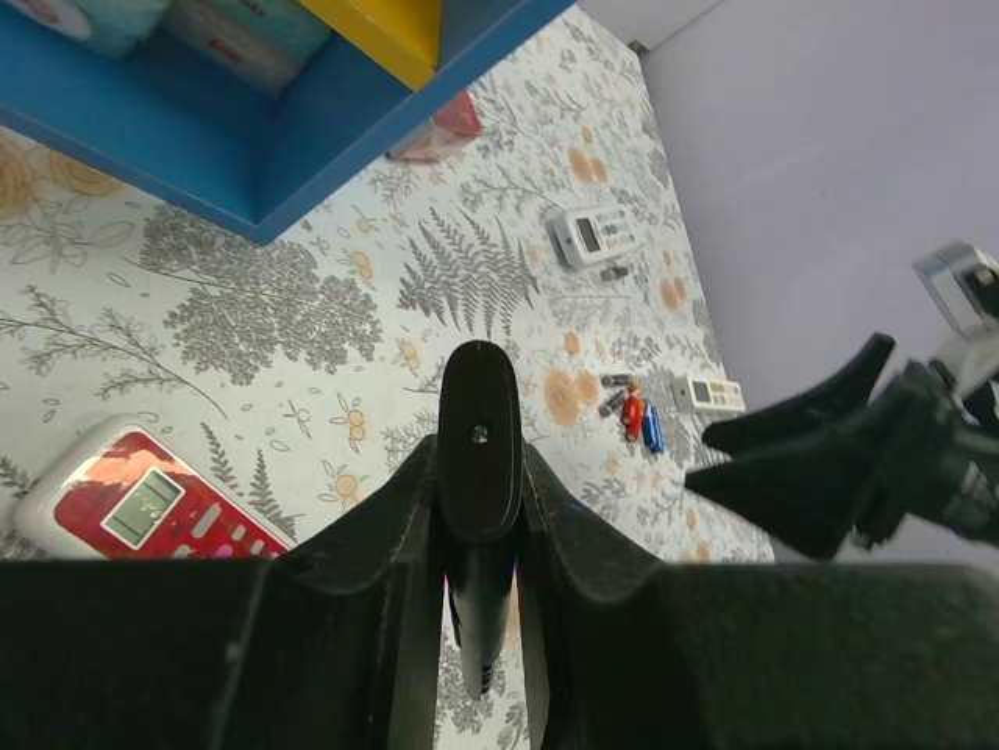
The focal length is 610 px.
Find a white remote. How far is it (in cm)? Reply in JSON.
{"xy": [595, 235], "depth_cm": 54.3}
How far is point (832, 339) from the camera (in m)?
0.72
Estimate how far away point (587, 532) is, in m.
0.09
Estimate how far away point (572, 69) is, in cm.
65.5
